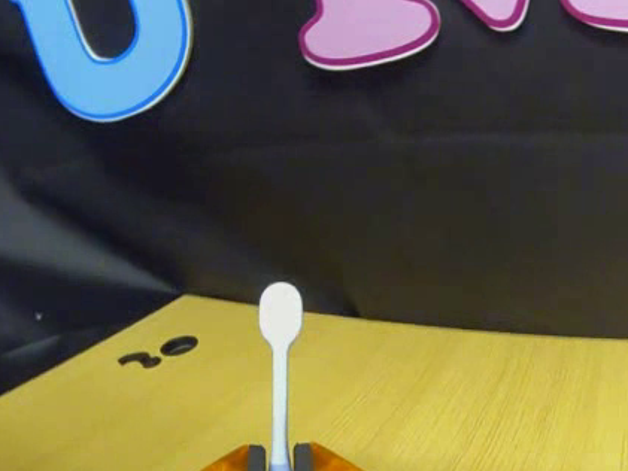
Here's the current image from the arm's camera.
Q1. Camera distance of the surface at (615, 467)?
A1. approx. 9.7 inches

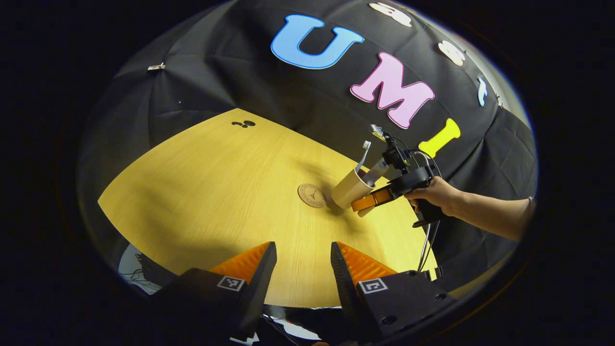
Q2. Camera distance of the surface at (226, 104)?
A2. approx. 22.8 inches

